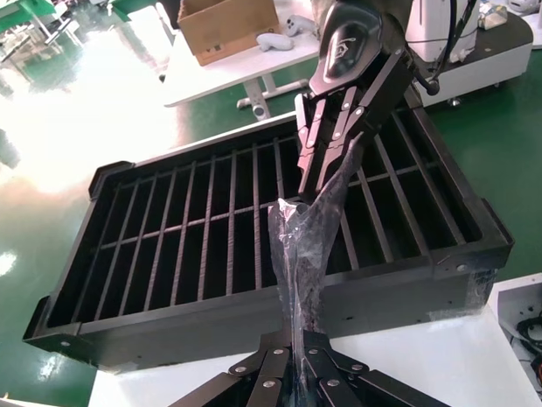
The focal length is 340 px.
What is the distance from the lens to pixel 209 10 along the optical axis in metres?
1.098

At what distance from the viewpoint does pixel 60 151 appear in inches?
113.11

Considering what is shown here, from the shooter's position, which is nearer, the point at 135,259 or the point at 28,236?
the point at 135,259

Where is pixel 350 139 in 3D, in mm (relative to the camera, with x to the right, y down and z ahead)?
(66, -52, 283)

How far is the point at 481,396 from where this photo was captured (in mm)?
389

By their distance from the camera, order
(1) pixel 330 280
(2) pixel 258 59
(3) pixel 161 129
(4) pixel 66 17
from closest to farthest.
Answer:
(1) pixel 330 280 → (2) pixel 258 59 → (3) pixel 161 129 → (4) pixel 66 17

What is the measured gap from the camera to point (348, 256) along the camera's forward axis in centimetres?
40.8

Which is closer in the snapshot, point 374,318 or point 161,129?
point 374,318

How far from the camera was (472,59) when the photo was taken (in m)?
1.532

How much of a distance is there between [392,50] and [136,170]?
50.9 centimetres

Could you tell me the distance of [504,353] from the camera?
41.0cm

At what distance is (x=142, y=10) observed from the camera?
3003 millimetres

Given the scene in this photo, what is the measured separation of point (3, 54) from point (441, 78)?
6.667 m

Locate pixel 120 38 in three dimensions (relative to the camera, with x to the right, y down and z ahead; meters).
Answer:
(-2.028, -2.220, 4.527)

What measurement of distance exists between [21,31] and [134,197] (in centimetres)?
677.4

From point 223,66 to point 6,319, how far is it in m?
1.714

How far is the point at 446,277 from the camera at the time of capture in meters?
0.367
